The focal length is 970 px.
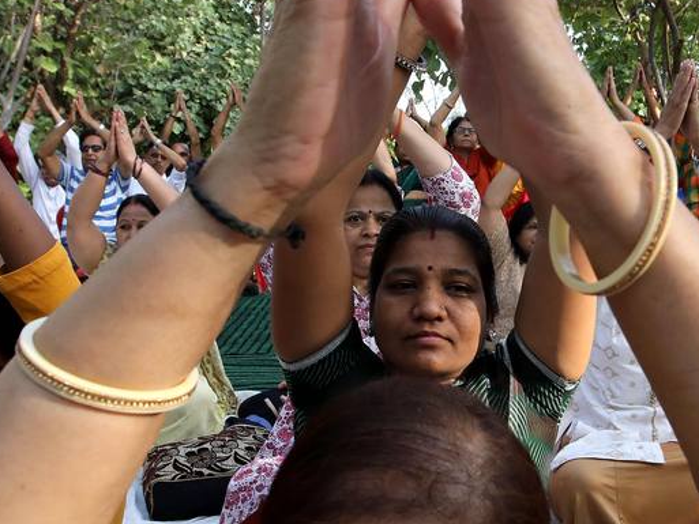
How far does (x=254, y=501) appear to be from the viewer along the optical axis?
10.1 ft

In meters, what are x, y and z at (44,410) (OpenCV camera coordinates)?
(-0.25, 0.13, 0.85)

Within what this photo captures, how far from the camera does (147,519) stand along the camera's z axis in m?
4.66

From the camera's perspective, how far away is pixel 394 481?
1054mm

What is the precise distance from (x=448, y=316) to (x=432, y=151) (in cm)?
156

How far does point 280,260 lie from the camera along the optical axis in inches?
90.0

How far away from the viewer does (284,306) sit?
2.38 meters

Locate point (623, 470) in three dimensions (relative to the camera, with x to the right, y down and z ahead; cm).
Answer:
(114, 86, 386)

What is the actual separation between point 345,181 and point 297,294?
1.93 feet

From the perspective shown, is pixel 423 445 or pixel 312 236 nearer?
pixel 423 445

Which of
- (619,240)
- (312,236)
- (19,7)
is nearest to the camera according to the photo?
(619,240)

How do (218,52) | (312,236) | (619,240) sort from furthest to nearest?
1. (218,52)
2. (312,236)
3. (619,240)

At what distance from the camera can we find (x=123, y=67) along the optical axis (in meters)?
13.0

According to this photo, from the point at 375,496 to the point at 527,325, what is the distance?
54.7 inches

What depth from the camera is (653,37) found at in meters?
9.79

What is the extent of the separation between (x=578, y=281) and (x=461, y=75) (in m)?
0.26

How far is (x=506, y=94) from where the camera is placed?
0.88 metres

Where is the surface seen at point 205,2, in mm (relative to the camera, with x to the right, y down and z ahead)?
(-2050, -3793, 14760)

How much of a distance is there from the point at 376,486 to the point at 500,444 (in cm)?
18

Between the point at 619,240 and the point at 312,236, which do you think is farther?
the point at 312,236

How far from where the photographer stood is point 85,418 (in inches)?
33.5

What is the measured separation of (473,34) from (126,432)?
48cm

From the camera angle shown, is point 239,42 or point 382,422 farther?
point 239,42
